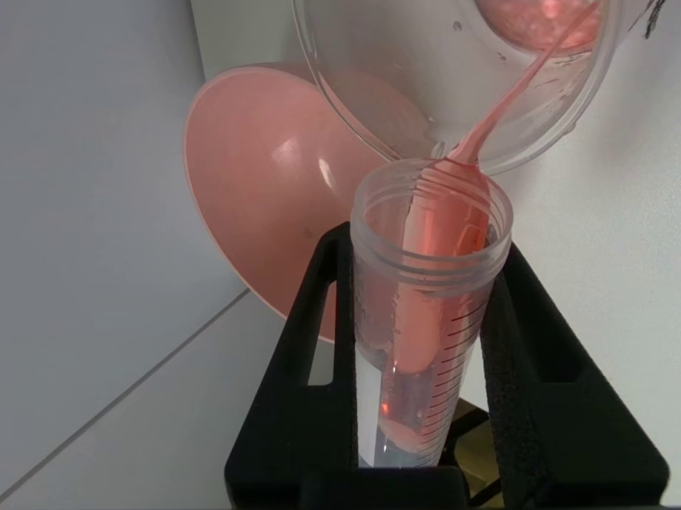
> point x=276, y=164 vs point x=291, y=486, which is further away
Point x=276, y=164
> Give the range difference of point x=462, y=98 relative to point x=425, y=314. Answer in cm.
12.3 centimetres
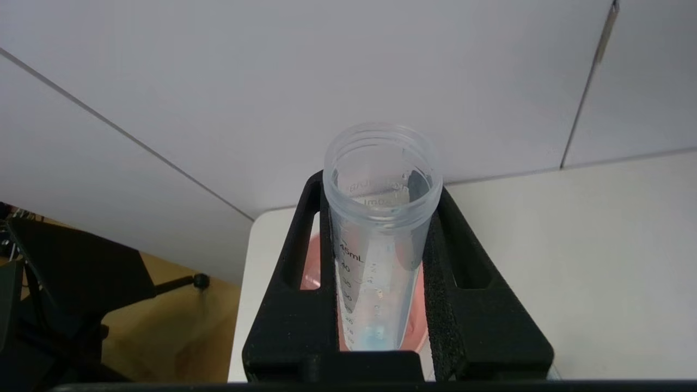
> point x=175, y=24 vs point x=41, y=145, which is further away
Point x=41, y=145
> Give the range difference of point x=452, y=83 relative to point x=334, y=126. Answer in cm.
-4.8 centimetres
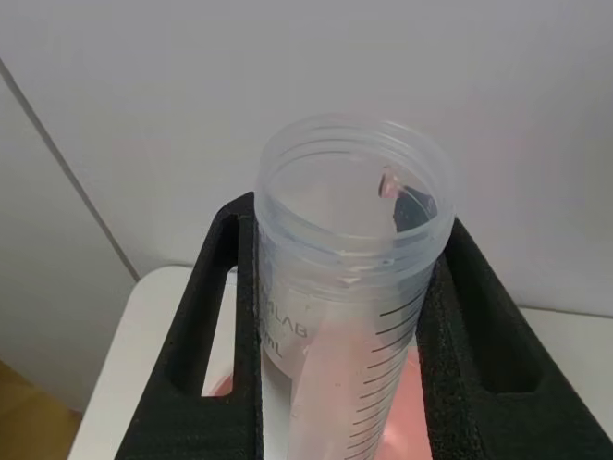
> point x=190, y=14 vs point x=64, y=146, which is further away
Point x=64, y=146
